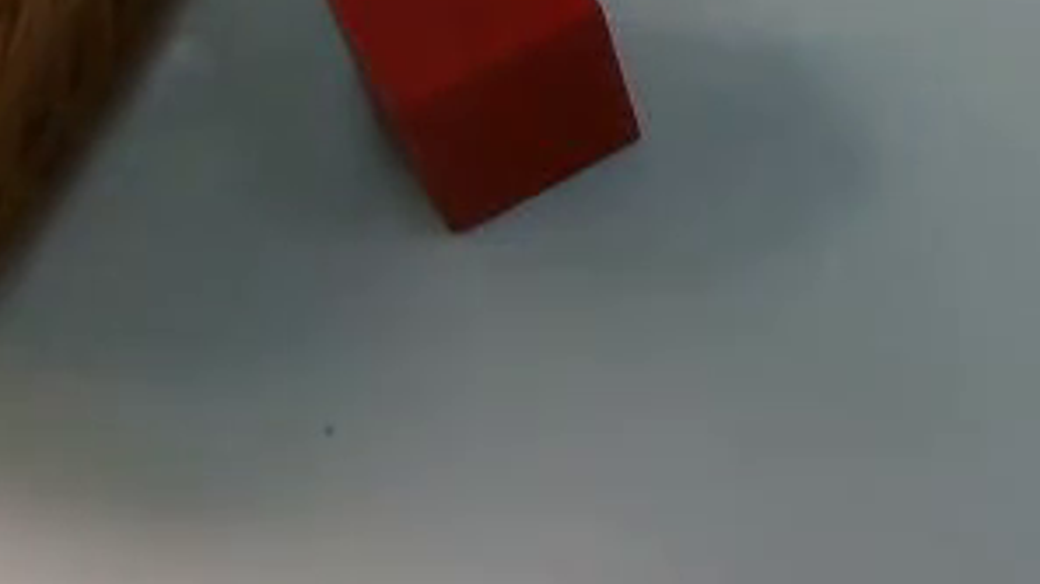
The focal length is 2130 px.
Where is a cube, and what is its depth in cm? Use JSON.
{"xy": [477, 40], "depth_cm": 46.2}
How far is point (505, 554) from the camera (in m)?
0.438
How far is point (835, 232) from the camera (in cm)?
47.8
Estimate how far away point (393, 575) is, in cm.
43.9
